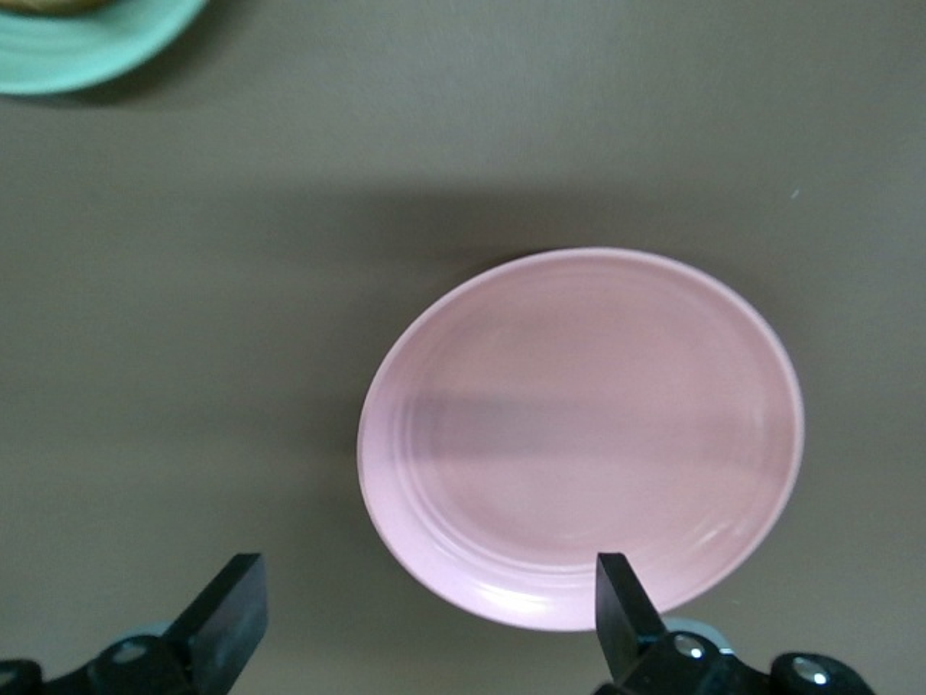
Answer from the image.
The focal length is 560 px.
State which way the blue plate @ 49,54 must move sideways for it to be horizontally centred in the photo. Right
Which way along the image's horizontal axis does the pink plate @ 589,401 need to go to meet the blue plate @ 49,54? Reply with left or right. Left
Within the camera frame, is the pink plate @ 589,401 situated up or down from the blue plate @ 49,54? Down
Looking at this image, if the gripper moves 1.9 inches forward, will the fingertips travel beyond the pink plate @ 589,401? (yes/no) No
